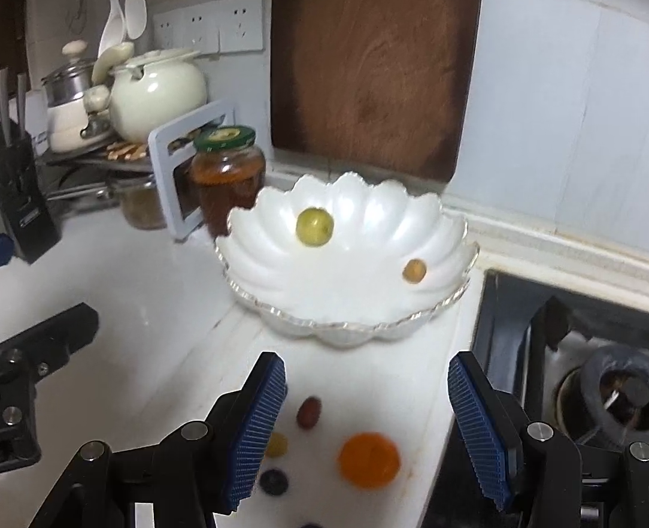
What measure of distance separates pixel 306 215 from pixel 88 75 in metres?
0.455

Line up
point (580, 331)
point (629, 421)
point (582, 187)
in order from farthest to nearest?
point (582, 187) > point (580, 331) > point (629, 421)

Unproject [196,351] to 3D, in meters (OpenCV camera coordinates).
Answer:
(-0.132, 0.088, 0.354)

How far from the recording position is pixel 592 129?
33.2cm

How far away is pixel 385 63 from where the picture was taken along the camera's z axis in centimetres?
38.5

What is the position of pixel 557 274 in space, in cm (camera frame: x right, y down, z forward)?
(31.3, 1.5, 42.8)

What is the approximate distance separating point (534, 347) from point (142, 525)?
0.370 m

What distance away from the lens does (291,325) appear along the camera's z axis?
31.6cm

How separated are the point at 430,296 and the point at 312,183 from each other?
0.226 metres

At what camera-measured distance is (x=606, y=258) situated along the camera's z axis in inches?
15.46

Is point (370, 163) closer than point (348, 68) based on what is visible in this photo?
No

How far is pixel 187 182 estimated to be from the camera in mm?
484

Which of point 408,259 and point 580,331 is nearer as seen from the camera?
point 580,331

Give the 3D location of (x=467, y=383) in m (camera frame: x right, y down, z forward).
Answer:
(0.039, 0.033, 0.093)

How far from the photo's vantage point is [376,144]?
1.472ft

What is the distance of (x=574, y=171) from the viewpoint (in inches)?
14.64

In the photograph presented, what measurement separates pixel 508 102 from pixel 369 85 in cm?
17.0

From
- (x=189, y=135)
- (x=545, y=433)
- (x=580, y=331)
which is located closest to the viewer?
(x=545, y=433)

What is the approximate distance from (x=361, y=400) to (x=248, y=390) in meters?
0.234

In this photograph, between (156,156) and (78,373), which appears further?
(156,156)

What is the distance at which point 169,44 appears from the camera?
52.6 centimetres

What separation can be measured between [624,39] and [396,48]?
276 mm

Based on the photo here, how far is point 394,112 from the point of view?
0.415m
